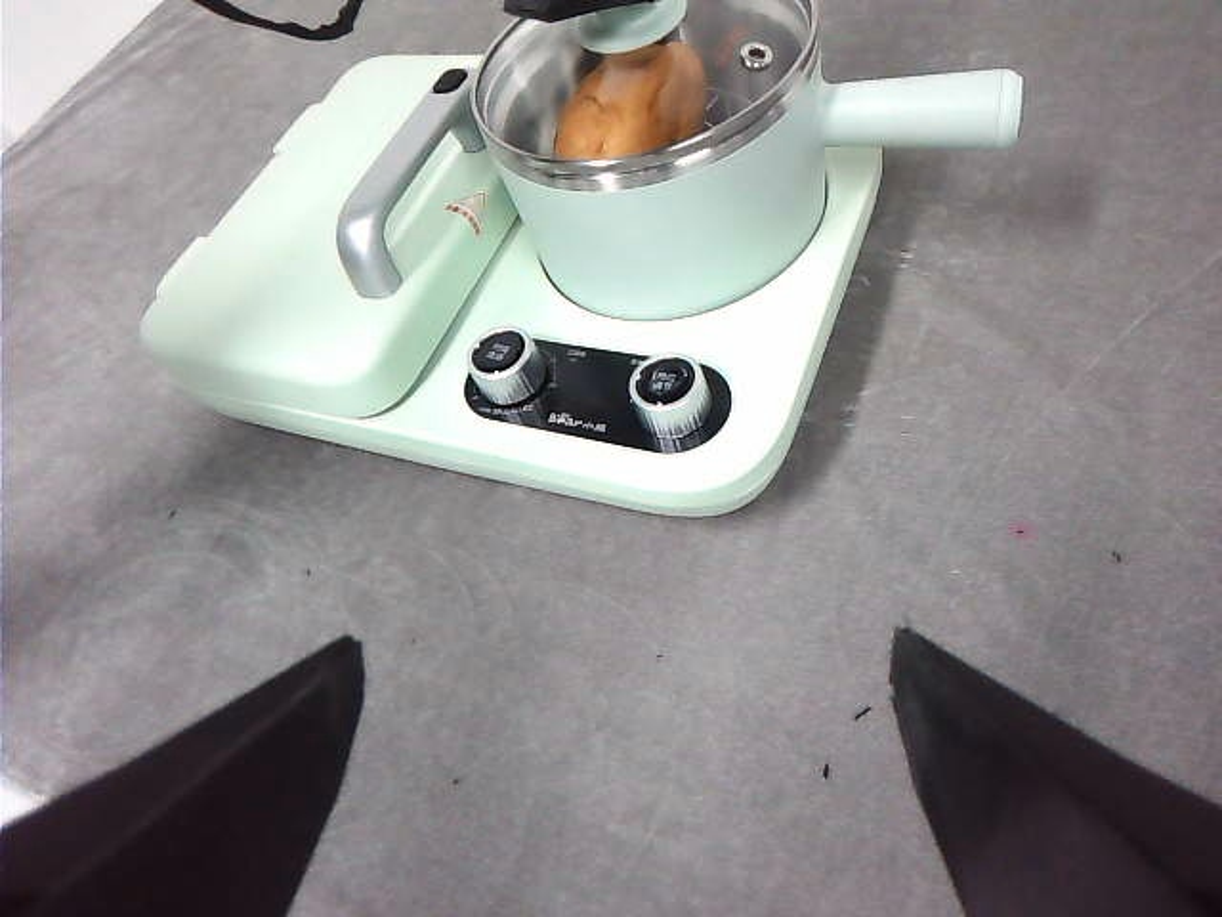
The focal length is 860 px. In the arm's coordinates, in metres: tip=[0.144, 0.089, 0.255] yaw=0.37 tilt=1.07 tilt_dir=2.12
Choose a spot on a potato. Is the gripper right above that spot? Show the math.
Potato: pixel (629, 100)
Where the gripper would land: below the picture
Error right in the picture ~ -0.026 m
Error up in the picture ~ 0.303 m
Picture right, in the arm's axes = (cos(yaw), sin(yaw)) = (cos(0.37), sin(0.37)) = (0.932, 0.362)
Picture up, in the arm's axes = (-sin(yaw), cos(yaw)) = (-0.362, 0.932)
Move = error right * picture right + error up * picture up = -0.026 * (0.932, 0.362) + 0.303 * (-0.362, 0.932) = (-0.134, 0.273) m
New position = tip + move = (0.144, 0.089) + (-0.134, 0.273) = (0.010, 0.362) m
Distance to move = sqrt((-0.134)**2 + 0.273**2) = 0.304 m
Lined up (within 0.02 m)? 0.304 >= 0.02, so no
